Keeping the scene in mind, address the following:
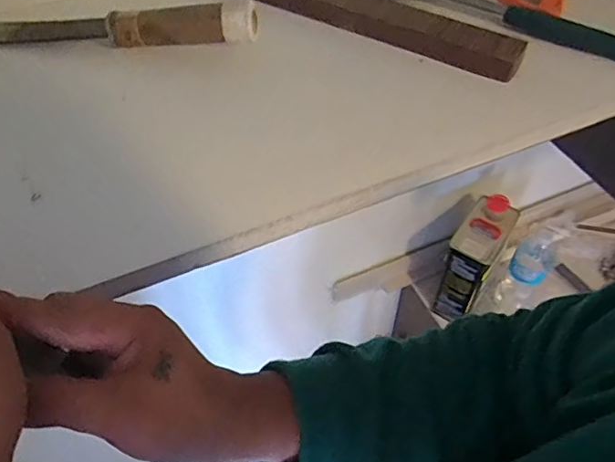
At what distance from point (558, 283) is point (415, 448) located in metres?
1.01

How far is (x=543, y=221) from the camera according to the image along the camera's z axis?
129.2 cm

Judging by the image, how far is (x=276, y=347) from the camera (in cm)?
123.7

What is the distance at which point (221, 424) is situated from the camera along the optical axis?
288 millimetres

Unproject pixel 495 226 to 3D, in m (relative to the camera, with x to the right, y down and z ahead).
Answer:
(0.363, -0.008, 1.051)

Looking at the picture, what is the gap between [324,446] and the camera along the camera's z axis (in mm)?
323

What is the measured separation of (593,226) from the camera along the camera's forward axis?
129.2cm

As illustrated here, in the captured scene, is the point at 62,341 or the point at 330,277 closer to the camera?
the point at 62,341

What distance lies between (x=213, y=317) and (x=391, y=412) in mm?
884

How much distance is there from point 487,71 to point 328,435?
310 millimetres

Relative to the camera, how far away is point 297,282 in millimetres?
1187

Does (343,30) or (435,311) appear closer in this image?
(343,30)

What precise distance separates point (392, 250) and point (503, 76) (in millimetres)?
761

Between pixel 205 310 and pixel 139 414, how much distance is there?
0.91 meters

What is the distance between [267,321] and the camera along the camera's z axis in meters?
1.21

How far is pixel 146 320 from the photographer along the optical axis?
0.29 metres

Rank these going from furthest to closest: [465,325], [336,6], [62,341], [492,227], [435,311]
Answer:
[435,311] → [492,227] → [336,6] → [465,325] → [62,341]

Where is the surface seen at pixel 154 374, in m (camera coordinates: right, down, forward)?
(-0.076, 0.071, 0.272)

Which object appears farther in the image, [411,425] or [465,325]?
[465,325]

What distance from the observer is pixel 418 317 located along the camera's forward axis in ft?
4.37

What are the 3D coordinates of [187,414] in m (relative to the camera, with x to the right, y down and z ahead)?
(-0.061, 0.093, 0.277)

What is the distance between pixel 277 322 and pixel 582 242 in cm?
73.9

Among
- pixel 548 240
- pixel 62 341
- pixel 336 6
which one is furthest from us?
pixel 548 240
